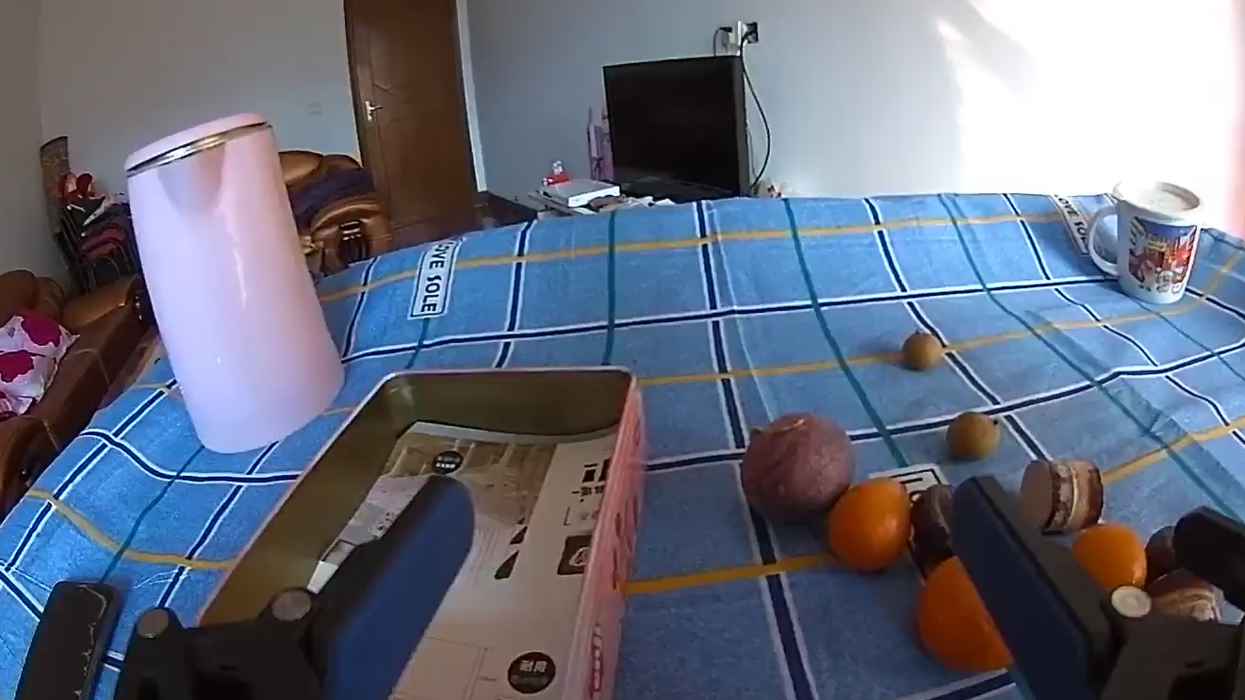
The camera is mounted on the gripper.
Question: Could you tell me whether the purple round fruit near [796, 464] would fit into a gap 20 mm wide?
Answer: no

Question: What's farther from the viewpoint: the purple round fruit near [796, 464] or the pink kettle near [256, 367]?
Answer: the pink kettle

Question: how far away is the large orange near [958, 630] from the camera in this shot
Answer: ~15.5 cm

